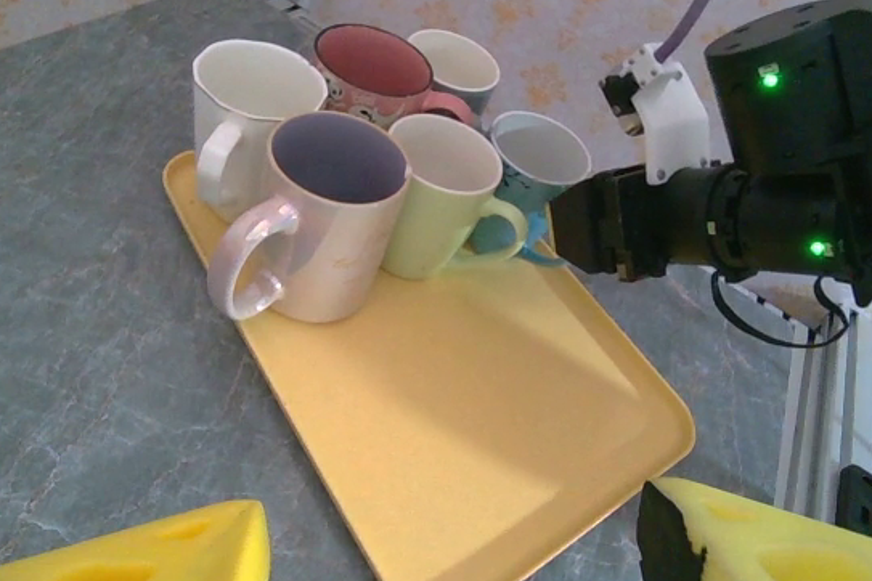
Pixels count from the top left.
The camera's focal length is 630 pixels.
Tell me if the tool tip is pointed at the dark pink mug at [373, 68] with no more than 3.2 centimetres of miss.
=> No
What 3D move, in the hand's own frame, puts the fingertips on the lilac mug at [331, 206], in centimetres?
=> Left 6.6 centimetres, down 4.2 centimetres and forward 25.7 centimetres
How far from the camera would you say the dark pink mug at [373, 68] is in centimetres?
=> 46.0 centimetres
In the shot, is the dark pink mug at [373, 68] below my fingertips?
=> No
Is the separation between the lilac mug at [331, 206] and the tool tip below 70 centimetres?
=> Yes
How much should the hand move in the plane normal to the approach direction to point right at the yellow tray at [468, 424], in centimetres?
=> Right 1.1 centimetres and down 19.7 centimetres
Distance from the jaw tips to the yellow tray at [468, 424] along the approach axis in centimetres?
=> 26.6 centimetres
